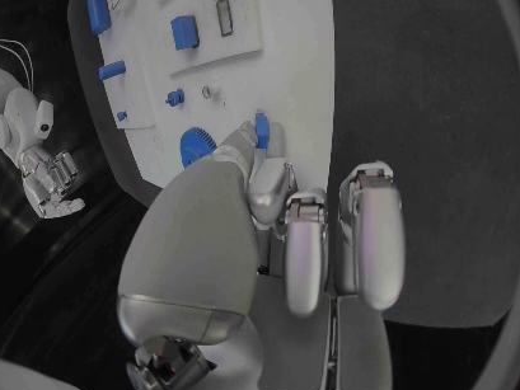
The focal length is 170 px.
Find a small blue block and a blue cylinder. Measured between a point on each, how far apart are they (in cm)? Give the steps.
Small blue block: pixel (184, 27), depth ≈ 11.8 cm
Blue cylinder: pixel (118, 67), depth ≈ 19.1 cm
Difference in the image plane ≈ 12.5 cm
Depth difference = 19.1 − 11.8 = 7.3 cm
Distance = √(difference in the image plane² + depth difference²) = √(12.5² + 7.3²) = 14.5 cm
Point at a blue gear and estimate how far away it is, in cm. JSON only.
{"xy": [197, 144], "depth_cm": 18.3}
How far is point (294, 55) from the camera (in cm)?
10.7
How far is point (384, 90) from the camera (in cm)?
8.6
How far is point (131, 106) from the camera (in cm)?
24.0
